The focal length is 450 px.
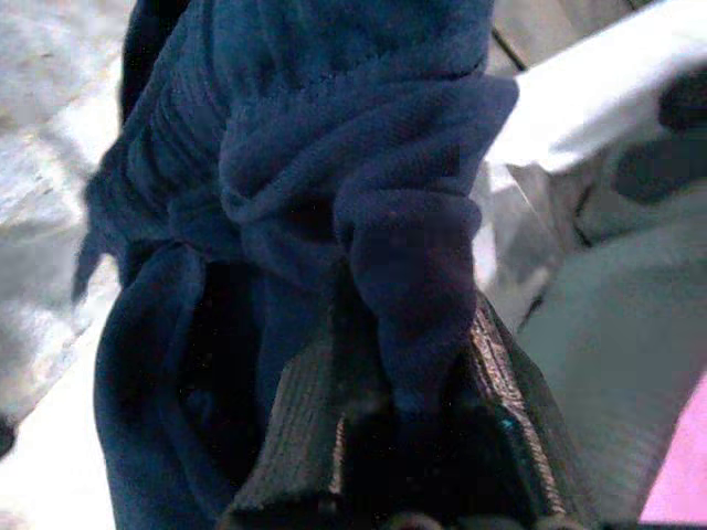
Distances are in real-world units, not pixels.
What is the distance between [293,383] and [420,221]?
2.9 centimetres

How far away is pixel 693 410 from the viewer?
595 mm

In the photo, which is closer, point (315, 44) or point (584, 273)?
point (315, 44)

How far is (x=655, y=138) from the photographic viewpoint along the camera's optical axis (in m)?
0.758

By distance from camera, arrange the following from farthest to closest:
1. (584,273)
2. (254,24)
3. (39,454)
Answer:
(584,273) > (39,454) > (254,24)

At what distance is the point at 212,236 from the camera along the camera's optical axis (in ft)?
0.411

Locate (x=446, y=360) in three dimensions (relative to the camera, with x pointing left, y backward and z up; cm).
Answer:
(-1.3, -6.0, -1.4)

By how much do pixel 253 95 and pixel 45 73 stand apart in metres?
0.832

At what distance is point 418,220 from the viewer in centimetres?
6.4

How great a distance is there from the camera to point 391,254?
0.062m

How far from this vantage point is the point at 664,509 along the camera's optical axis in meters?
0.554

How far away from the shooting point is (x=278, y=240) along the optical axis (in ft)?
0.309

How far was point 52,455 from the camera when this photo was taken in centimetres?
64.1

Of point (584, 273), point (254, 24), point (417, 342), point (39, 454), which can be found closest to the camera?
point (417, 342)

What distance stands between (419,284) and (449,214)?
0.012 m

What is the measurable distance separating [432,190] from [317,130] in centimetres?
2.6

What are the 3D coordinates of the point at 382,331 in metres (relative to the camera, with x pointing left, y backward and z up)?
(-0.004, -0.062, -0.010)

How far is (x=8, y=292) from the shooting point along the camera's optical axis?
2.142 feet

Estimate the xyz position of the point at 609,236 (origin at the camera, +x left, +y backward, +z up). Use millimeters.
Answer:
(-575, -1002, 50)

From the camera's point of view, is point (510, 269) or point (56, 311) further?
point (510, 269)

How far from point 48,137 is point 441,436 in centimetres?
84.4

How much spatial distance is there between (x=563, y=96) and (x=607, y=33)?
0.109 m

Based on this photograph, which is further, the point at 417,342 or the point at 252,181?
the point at 252,181
